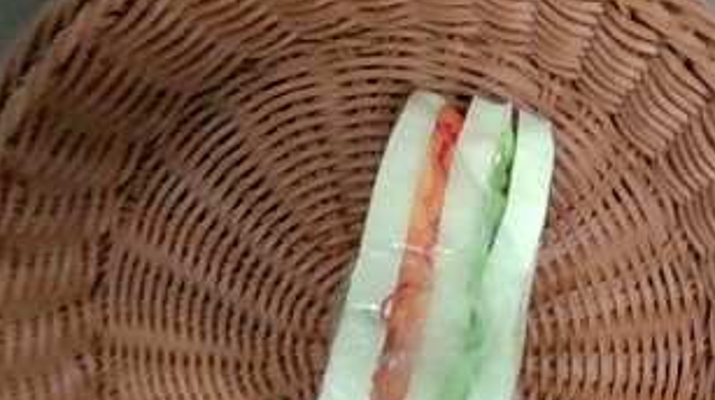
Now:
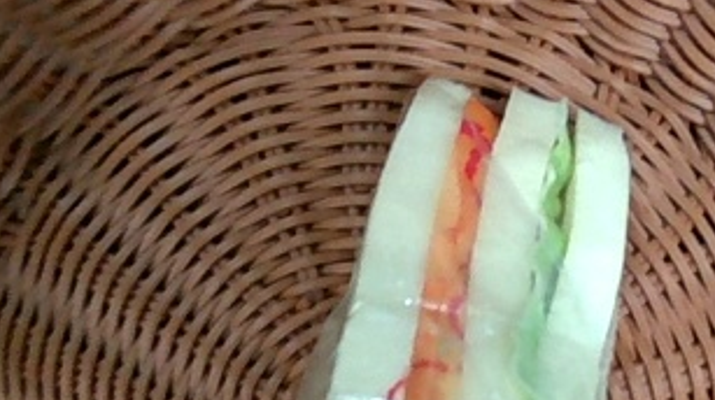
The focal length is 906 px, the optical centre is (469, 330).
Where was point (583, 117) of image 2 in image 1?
[523, 115]
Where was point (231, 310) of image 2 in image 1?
[285, 258]
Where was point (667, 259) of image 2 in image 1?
[593, 213]
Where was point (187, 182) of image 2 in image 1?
[250, 168]
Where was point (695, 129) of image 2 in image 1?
[613, 118]
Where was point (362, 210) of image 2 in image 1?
[371, 185]
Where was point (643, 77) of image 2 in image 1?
[574, 82]
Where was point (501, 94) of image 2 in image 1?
[468, 98]
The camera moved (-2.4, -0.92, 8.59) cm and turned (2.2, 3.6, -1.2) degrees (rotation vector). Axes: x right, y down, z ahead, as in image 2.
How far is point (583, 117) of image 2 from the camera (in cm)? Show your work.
Same point in image 1: (523, 115)
Lens distortion: small
Corrected for the turn = (523, 115) rotated by (-2.2, -3.6, 1.2) degrees = (470, 152)
Shift in x = 470 - 583 = -113 px
Pixels from centre = 470 - 469 = 1 px
Depth = (focal length · move right - pixels from centre · move ahead) / shift = (906 · (-2.4) - 1 · 8.59) / (-113) = (-2174.4 - 8.59) / (-113) = -2182.99 / (-113) = 19.3 cm
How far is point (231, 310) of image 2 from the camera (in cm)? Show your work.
Same point in image 1: (285, 258)
Lens distortion: small
Corrected for the turn = (285, 258) rotated by (-2.2, -3.6, 1.2) degrees = (227, 288)
Shift in y = 288 - 310 = -22 px
Pixels from centre = 288 - 330 = -42 px
Depth = (focal length · move down - pixels from centre · move ahead) / shift = (906 · (-0.92) - (-42) · 8.59) / (-22) = (-833.52 - (-360.78)) / (-22) = -472.74 / (-22) = 21.5 cm
